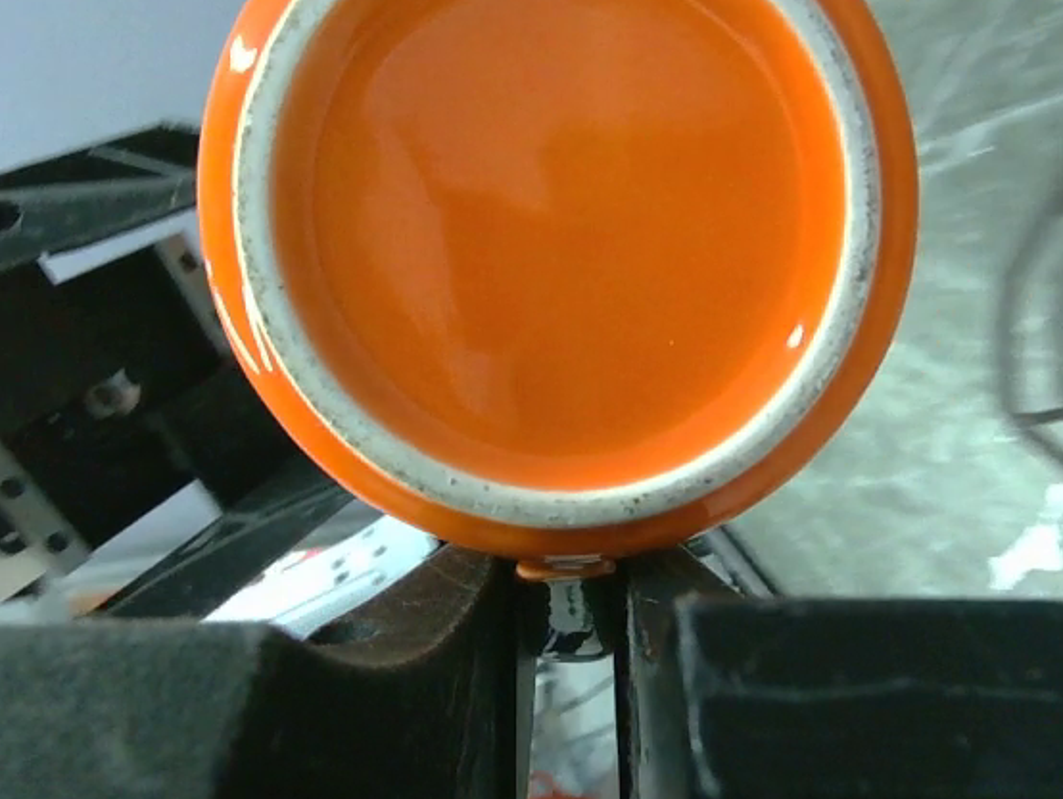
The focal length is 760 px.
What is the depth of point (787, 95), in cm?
9.6
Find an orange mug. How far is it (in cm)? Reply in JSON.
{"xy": [557, 210], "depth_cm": 9.7}
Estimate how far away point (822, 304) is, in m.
0.10
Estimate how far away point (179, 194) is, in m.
0.20
